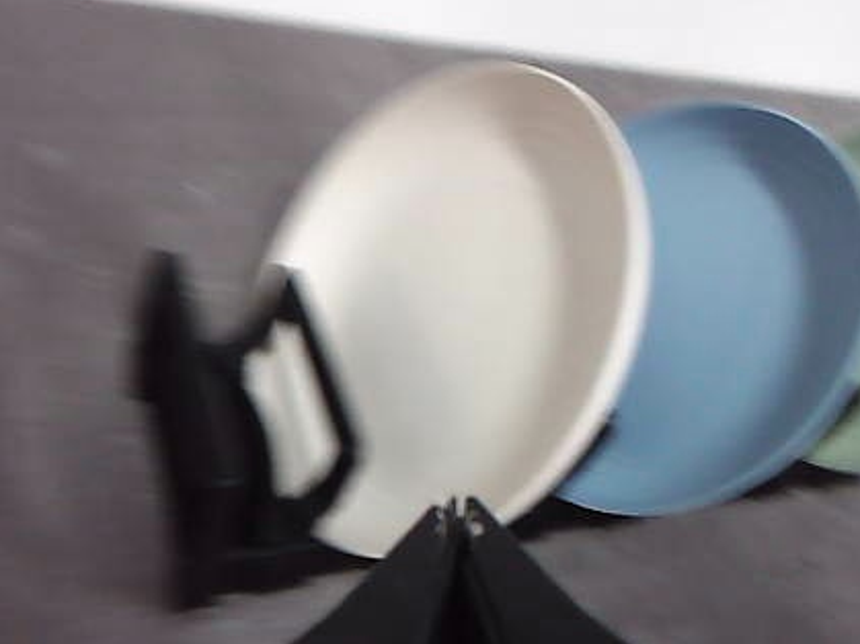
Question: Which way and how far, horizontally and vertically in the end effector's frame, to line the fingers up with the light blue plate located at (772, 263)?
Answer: Move 14.2 cm to the right and 4.2 cm down.

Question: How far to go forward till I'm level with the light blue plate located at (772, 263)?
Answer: Roughly 29.0 cm.

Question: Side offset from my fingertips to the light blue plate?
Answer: Estimate: 14.2 cm to the right.

